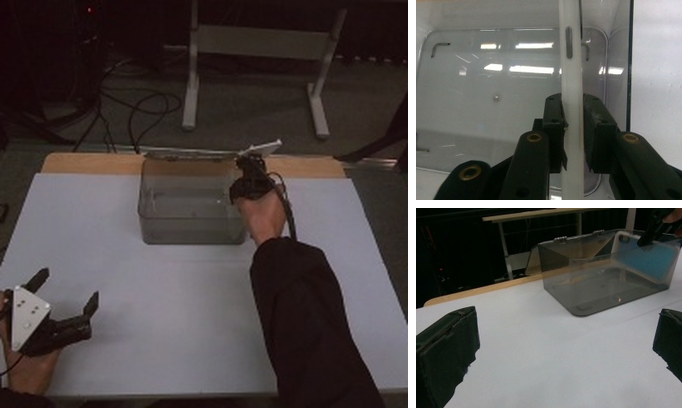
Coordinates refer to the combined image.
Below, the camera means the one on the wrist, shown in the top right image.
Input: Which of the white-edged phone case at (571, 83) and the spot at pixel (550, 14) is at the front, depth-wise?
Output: white-edged phone case at (571, 83)
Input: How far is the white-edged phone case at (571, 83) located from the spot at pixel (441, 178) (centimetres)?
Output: 19.0
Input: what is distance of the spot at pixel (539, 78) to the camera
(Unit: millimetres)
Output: 190
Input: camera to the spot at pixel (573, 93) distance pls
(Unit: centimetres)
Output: 8.8
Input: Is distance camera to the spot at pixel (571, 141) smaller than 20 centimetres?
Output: yes
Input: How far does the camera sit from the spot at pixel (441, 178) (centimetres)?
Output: 19.6
